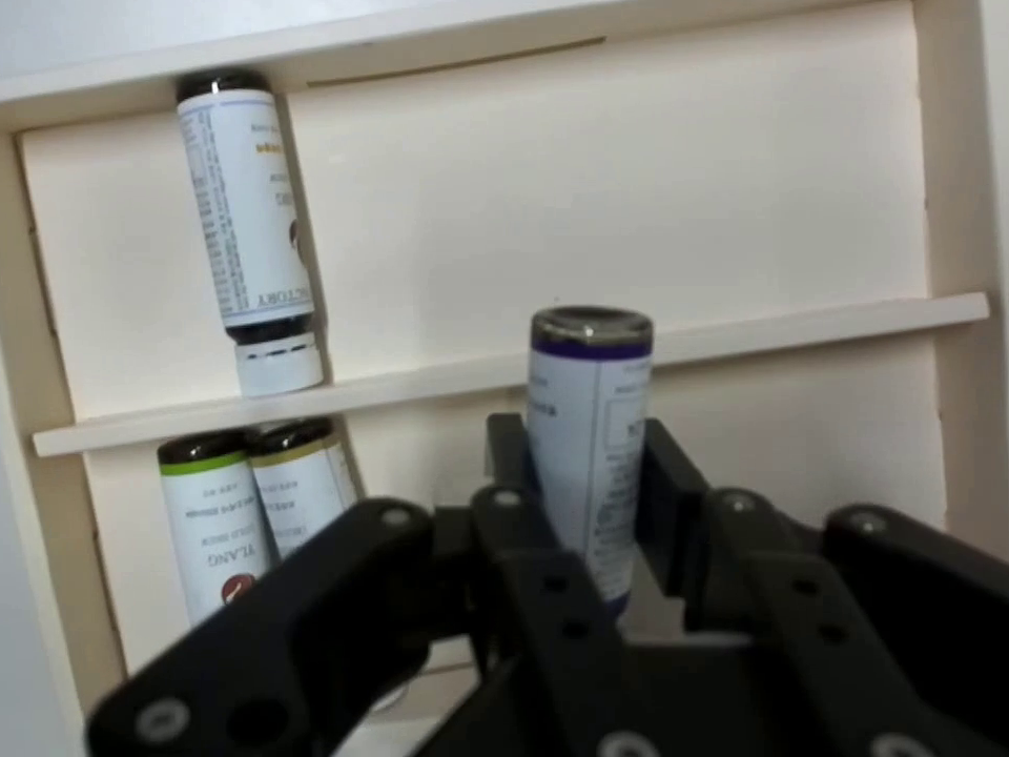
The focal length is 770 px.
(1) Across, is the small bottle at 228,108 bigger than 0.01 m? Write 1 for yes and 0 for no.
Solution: 1
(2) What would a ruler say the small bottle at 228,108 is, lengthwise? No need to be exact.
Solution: 0.08 m
